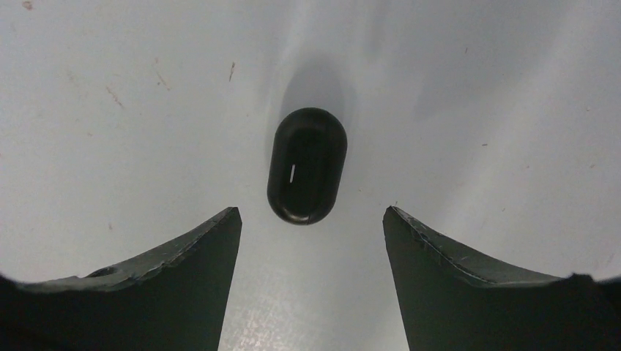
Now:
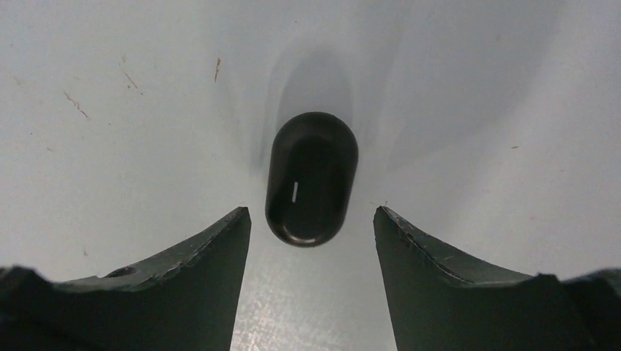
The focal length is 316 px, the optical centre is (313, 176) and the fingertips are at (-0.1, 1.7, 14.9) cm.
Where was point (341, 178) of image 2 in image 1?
[332, 164]
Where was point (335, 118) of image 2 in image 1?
[328, 113]
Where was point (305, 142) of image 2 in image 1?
[302, 132]
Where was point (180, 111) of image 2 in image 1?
[199, 104]
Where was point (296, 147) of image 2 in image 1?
[294, 136]
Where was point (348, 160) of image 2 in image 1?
[338, 149]
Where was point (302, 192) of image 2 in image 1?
[298, 174]
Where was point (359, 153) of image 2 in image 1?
[348, 144]
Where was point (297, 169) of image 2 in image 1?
[295, 155]
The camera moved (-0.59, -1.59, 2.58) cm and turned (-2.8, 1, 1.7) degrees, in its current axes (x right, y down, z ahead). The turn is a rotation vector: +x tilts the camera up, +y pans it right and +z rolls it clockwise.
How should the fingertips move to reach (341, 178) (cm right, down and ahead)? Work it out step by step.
Same point in image 1: (332, 164)
Lens distortion: small
With the camera's turn undone = (332, 164) rotated by (2.8, -1, -1.7) degrees = (326, 148)
Shift in y = 148 - 178 = -30 px
Pixels from centre = 148 - 176 = -28 px
Depth = (focal length * move down - pixels from centre * move ahead) / shift = (316 * (-1.59) - (-28) * 2.58) / (-30) = (-502.44 - (-72.24)) / (-30) = -430.2 / (-30) = 14.3 cm
Right of the camera = (x - centre x) * depth / focal length = (341 - 313) * 14.3 / 316 = 1.3 cm
Down from the camera = (y - centre y) * depth / focal length = (178 - 176) * 14.3 / 316 = 0.1 cm
From the fingertips = (right, down, depth) - fingertips = (1.3, 0.1, 14.3) - (-0.1, 1.7, 14.9) = (1.4, -1.6, -0.6) cm
Between the fingers? maybe
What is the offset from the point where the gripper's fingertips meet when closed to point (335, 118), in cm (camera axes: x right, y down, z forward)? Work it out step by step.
Same point in image 1: (328, 113)
Lens distortion: small
With the camera's turn undone = (328, 113) rotated by (2.8, -1, -1.7) degrees = (320, 96)
Shift in y = 96 - 118 = -22 px
Pixels from centre = 96 - 176 = -80 px
Depth = (focal length * move down - pixels from centre * move ahead) / shift = (316 * (-1.59) - (-80) * 2.58) / (-22) = (-502.44 - (-206.4)) / (-22) = -296.04 / (-22) = 13.5 cm
Right of the camera = (x - centre x) * depth / focal length = (335 - 313) * 13.5 / 316 = 0.9 cm
Down from the camera = (y - centre y) * depth / focal length = (118 - 176) * 13.5 / 316 = -2.5 cm
From the fingertips = (right, down, depth) - fingertips = (0.9, -2.5, 13.5) - (-0.1, 1.7, 14.9) = (1.0, -4.2, -1.4) cm
Between the fingers? no
